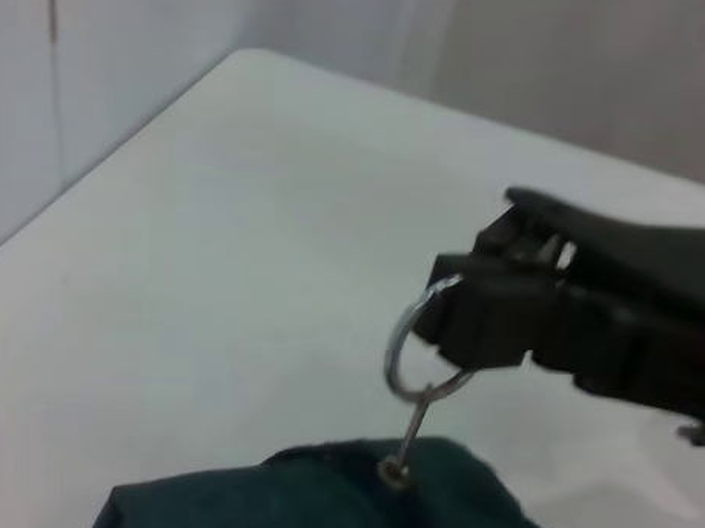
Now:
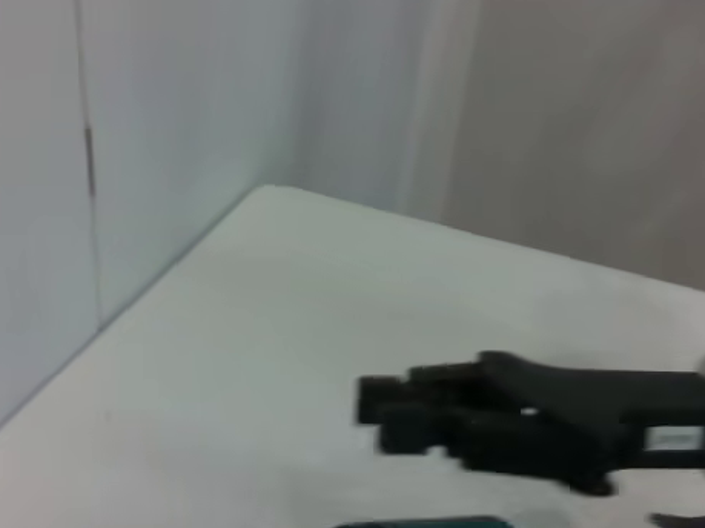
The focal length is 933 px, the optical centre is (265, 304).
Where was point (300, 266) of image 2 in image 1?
[278, 135]
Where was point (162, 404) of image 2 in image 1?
[125, 271]
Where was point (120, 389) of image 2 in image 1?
[81, 253]
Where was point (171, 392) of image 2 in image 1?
[135, 259]
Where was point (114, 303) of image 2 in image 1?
[78, 162]
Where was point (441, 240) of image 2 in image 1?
[428, 115]
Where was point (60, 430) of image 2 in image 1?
[16, 292]
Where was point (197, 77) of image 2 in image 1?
out of view
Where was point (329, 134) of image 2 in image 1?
out of view
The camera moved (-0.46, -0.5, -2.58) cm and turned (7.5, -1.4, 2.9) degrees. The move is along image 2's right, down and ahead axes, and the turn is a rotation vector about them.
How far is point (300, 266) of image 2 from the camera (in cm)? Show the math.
In image 1: (278, 135)
Lens distortion: small
With the camera's turn undone = (278, 135) rotated by (-7.5, 1.4, -2.9) degrees = (295, 258)
Parallax in y = 258 - 266 = -8 px, too small to triangulate
Depth by eye ≈ 70.5 cm
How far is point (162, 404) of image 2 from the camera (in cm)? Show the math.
In image 1: (125, 271)
Lens distortion: small
With the camera's turn undone = (125, 271) rotated by (-7.5, 1.4, -2.9) degrees = (149, 400)
Parallax in x = 149 - 162 = -13 px
Pixels from centre = 149 - 265 = -116 px
Depth = (focal length · move right - pixels from centre · move ahead) / parallax = (933 · (-0.46) - (-116) · (-2.58)) / (-13) = (-429.18 - 299.28) / (-13) = -728.46 / (-13) = 56.0 cm
